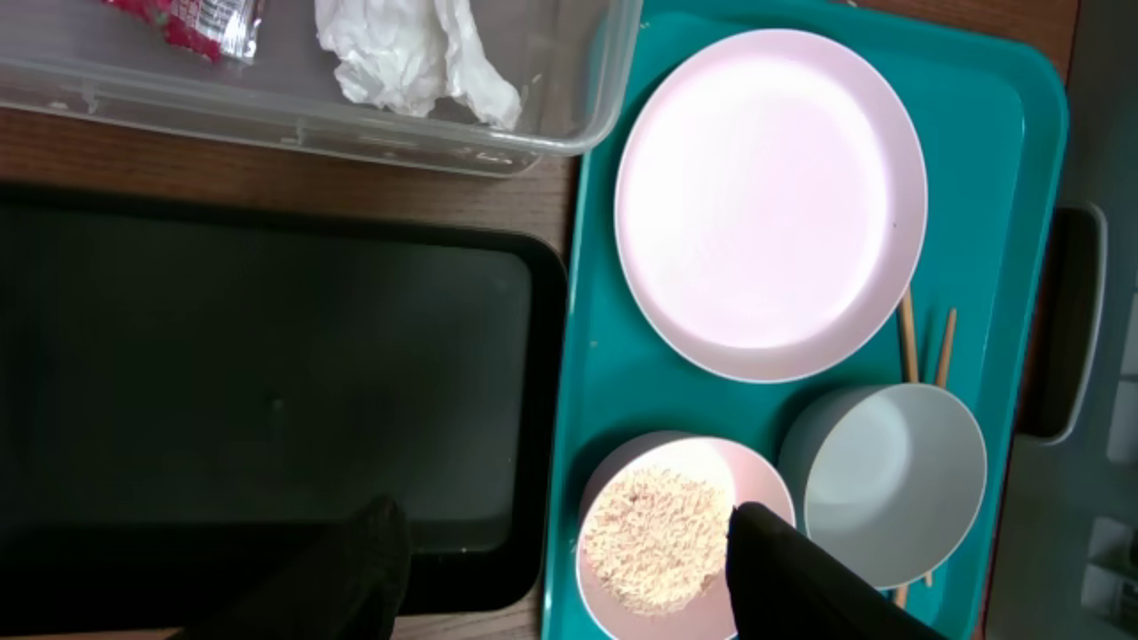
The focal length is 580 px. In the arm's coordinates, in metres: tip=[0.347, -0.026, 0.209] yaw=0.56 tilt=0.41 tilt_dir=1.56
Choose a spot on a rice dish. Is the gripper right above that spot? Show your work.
Rice dish: pixel (667, 532)
Where the gripper would land: (475, 339)
Error right in the picture ≈ 0.105 m
Error up in the picture ≈ -0.108 m
Picture right, in the arm's axes = (cos(yaw), sin(yaw)) = (cos(0.56), sin(0.56)) = (0.847, 0.531)
Picture up, in the arm's axes = (-sin(yaw), cos(yaw)) = (-0.531, 0.847)
Move = error right × picture right + error up × picture up = 0.105 × (0.847, 0.531) + (-0.108) × (-0.531, 0.847) = (0.146, -0.036) m
New position = tip + move = (0.347, -0.026) + (0.146, -0.036) = (0.493, -0.062) m
Distance to move = √(0.146² + (-0.036)²) = 0.150 m
Lined up (within 0.02 m)? 0.150 ≥ 0.02, so no
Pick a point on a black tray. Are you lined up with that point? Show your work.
Black tray: pixel (267, 372)
Where the gripper would land: (475, 339)
Error right in the picture ≈ -0.101 m
Error up in the picture ≈ -0.014 m
Picture right, in the arm's axes = (cos(yaw), sin(yaw)) = (cos(0.56), sin(0.56)) = (0.847, 0.531)
Picture up, in the arm's axes = (-sin(yaw), cos(yaw)) = (-0.531, 0.847)
Move = error right × picture right + error up × picture up = -0.101 × (0.847, 0.531) + (-0.014) × (-0.531, 0.847) = (-0.078, -0.065) m
New position = tip + move = (0.347, -0.026) + (-0.078, -0.065) = (0.269, -0.091) m
Distance to move = √((-0.078)² + (-0.065)²) = 0.102 m
Lined up (within 0.02 m)? 0.102 ≥ 0.02, so no
